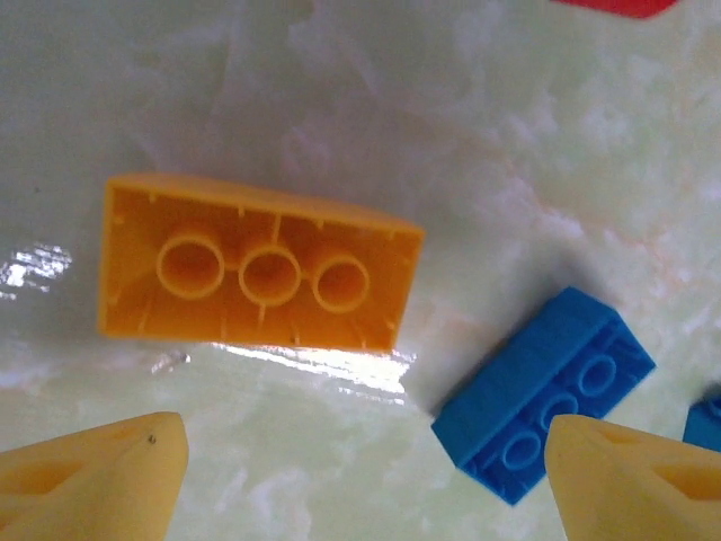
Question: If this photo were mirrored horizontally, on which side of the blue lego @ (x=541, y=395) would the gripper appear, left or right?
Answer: right

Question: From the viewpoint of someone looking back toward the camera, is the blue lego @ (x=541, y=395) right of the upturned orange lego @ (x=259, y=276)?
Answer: no

